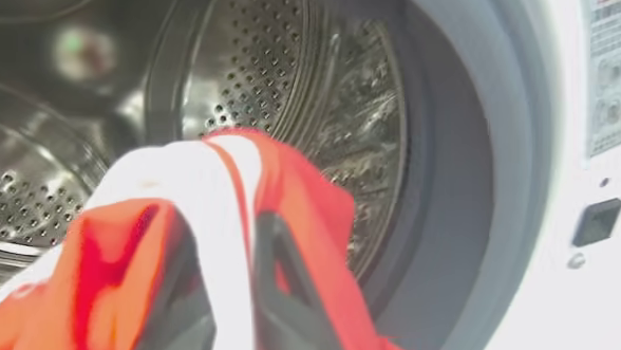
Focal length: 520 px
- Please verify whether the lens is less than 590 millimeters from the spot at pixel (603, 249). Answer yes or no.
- Yes
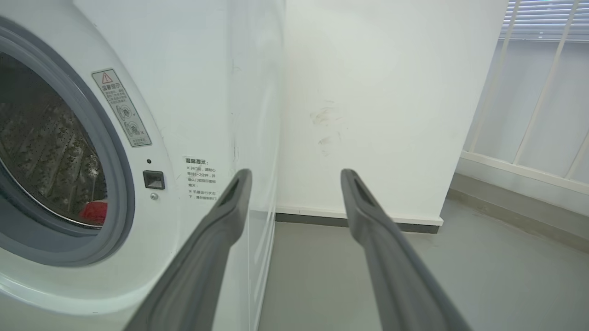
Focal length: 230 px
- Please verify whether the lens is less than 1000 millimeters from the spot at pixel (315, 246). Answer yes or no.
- Yes
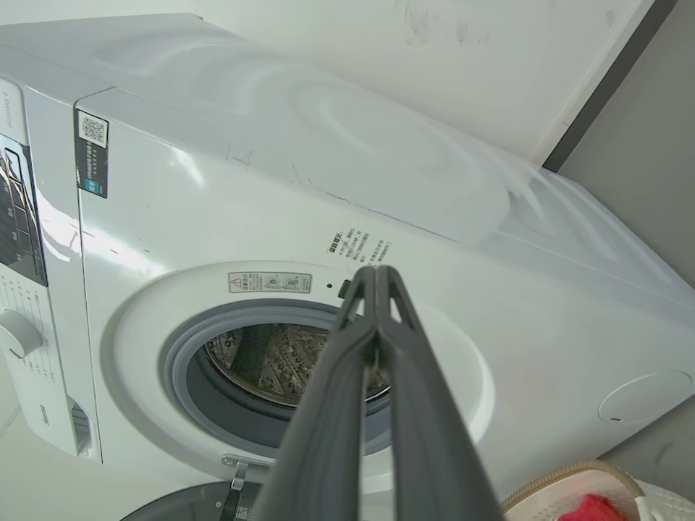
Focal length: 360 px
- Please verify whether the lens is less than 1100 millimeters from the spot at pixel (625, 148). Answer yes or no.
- Yes
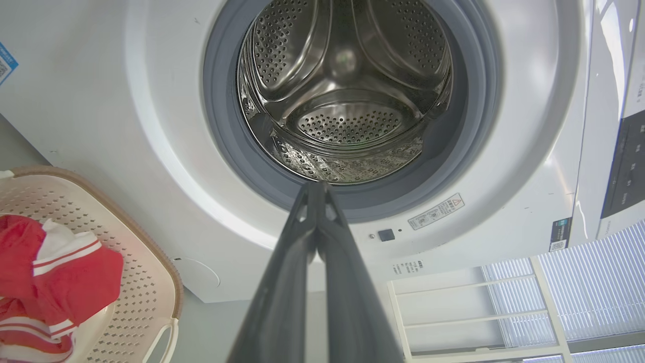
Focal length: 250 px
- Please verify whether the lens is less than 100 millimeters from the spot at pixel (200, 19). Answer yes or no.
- No
